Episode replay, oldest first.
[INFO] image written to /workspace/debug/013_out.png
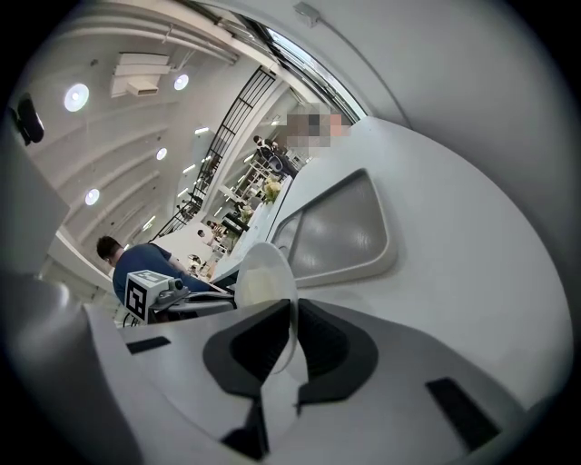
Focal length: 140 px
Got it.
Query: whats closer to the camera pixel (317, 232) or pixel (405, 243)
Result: pixel (405, 243)
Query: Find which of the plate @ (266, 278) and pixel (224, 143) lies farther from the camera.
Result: pixel (224, 143)
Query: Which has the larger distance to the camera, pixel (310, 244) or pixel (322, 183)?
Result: pixel (322, 183)
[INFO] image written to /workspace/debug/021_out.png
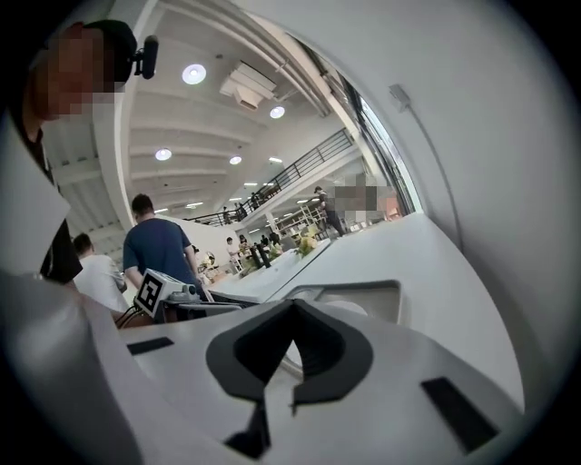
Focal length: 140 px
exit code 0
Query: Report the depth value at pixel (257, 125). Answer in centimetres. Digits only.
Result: 475.3
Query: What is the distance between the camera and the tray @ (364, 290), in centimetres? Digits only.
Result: 28.1
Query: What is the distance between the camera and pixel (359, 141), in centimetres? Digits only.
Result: 353.8
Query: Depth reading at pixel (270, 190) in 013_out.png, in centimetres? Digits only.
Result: 91.8
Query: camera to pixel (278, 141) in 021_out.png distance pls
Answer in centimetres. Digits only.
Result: 527.1
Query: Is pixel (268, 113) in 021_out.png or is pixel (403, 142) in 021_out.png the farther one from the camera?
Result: pixel (268, 113) in 021_out.png
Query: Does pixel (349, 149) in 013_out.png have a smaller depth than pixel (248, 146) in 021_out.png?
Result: Yes.
